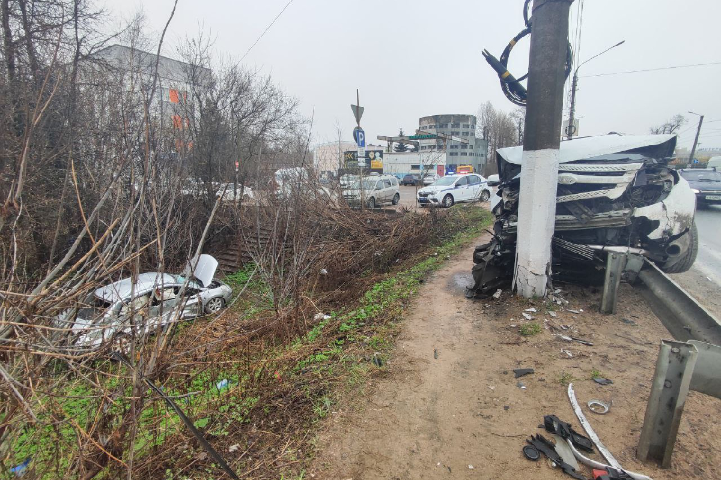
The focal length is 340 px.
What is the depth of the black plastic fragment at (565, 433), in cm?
252.3
